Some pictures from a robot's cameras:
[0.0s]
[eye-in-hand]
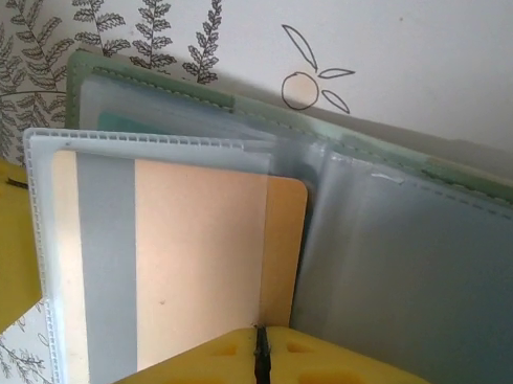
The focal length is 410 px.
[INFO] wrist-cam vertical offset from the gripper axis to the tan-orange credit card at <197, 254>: up: 0.8 inches
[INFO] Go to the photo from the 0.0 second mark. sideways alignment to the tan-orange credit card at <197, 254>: left: 0.6 inches
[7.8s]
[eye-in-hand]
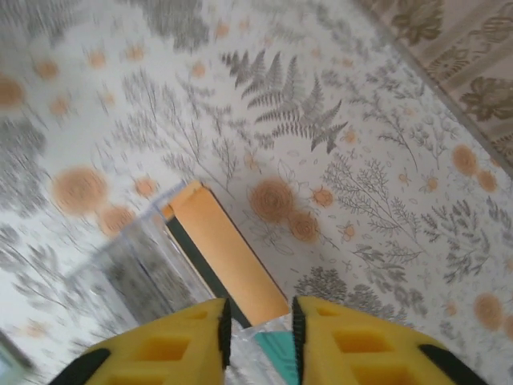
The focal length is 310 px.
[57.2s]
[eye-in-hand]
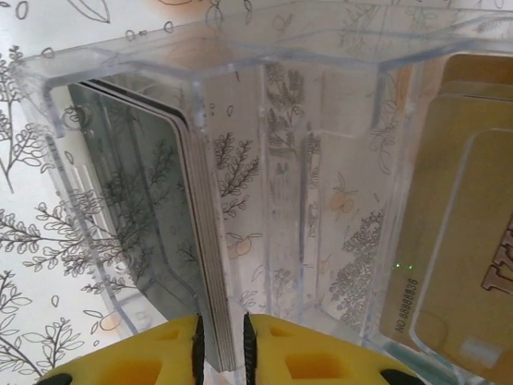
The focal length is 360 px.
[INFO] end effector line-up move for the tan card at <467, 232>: right: 2.3 inches and up: 1.0 inches
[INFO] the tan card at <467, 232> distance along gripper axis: 0.2 inches
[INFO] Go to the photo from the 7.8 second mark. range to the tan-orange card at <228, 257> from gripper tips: 3.6 inches
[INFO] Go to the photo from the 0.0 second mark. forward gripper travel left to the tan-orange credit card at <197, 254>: 0.3 inches
